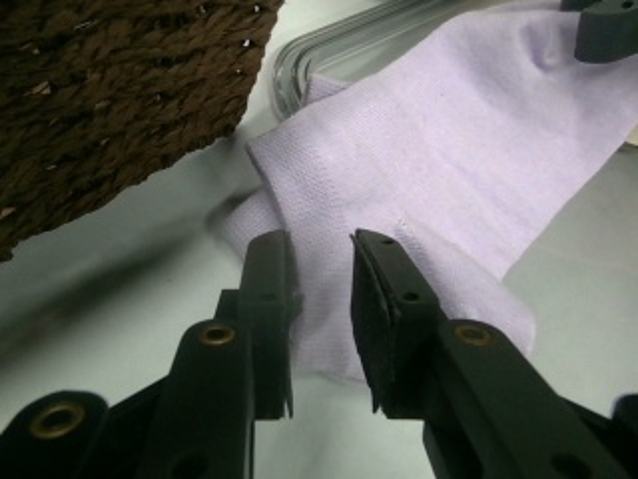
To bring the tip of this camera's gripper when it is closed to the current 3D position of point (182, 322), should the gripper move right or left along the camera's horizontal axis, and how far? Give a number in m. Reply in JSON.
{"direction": "left", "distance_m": 0.037}

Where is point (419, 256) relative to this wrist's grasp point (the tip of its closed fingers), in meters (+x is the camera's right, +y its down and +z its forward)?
(0.027, -0.003, 0.001)

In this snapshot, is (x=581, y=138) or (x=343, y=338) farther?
(x=581, y=138)

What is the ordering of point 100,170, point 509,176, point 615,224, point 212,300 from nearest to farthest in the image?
point 100,170 → point 212,300 → point 509,176 → point 615,224

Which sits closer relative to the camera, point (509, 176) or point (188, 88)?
point (188, 88)

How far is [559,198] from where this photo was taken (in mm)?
169

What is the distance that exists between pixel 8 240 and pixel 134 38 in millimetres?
56

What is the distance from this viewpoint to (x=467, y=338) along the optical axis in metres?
0.071

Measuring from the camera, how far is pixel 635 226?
0.201 m

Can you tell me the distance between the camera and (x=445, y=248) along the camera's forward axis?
11.8cm

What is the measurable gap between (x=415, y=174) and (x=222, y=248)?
0.064 metres

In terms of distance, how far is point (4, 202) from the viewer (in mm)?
90

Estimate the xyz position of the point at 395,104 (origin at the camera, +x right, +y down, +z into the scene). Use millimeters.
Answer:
(25, -44, 144)

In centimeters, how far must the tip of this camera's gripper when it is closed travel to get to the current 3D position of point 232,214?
3.5

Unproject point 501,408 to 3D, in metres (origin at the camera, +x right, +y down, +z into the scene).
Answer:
(0.022, 0.021, 0.056)

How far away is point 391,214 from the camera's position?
122mm

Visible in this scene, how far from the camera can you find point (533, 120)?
6.73 inches

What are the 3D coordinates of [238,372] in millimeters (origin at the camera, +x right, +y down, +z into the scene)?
(-11, 19, 60)

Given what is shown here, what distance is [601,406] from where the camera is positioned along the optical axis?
159mm

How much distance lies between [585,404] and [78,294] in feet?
0.550

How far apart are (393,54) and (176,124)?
113 millimetres

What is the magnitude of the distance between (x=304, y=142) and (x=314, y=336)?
49 mm

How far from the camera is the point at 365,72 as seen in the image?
7.01 inches

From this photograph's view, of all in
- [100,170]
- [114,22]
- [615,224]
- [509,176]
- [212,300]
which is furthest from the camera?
[615,224]

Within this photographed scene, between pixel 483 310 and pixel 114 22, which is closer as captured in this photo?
pixel 114 22

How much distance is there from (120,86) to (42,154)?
0.073ft

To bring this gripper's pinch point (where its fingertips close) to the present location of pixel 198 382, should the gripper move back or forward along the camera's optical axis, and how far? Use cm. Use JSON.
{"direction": "back", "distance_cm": 5.5}
